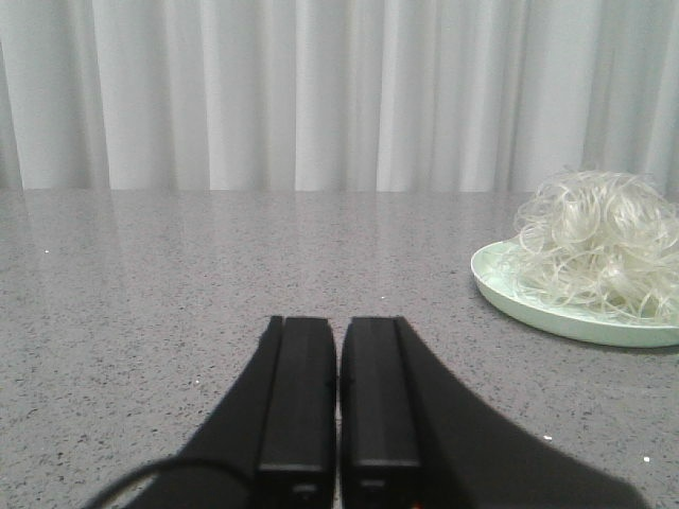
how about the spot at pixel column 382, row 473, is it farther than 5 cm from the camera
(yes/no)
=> Yes.
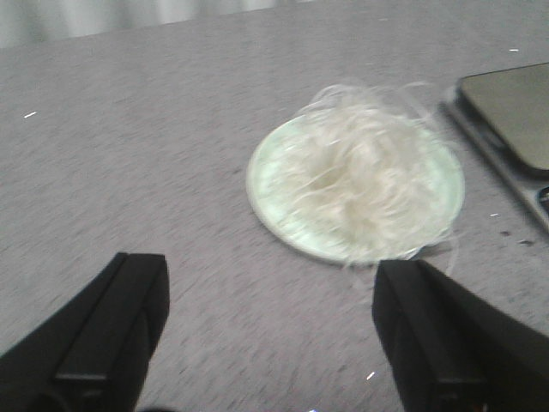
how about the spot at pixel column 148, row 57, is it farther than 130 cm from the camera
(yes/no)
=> No.
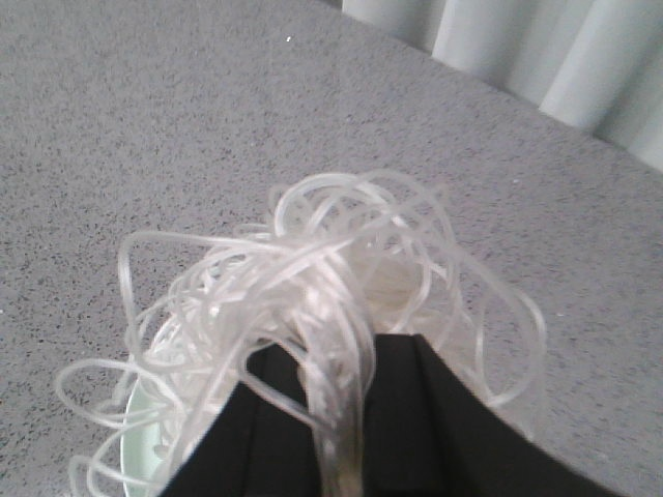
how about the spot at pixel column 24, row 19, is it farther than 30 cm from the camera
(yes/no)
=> Yes.
